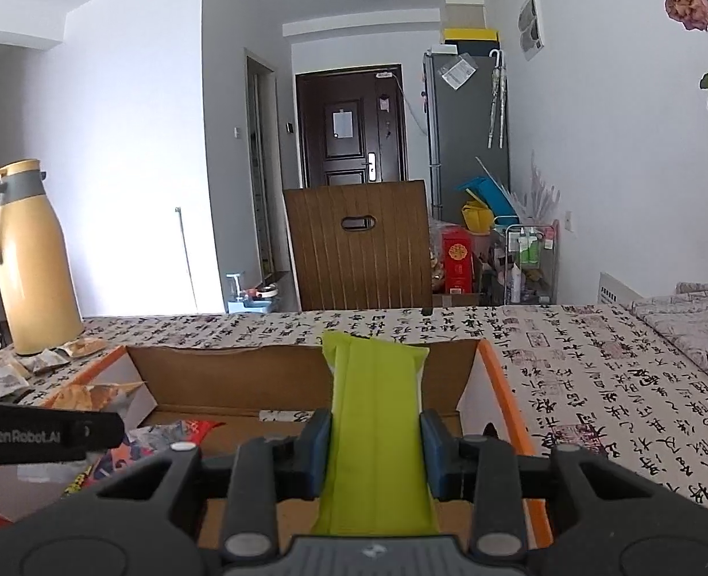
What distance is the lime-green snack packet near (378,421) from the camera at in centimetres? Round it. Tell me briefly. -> That's 12 centimeters.
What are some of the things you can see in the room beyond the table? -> A chair, a dark door, a fridge, umbrellas and a wire rack.
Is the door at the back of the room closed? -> Yes, it's closed.
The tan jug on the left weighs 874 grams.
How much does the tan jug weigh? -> The tan jug weighs 874 grams.
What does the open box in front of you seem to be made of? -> Cardboard.
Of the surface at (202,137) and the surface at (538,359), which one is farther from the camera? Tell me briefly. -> I'd go with the surface at (202,137).
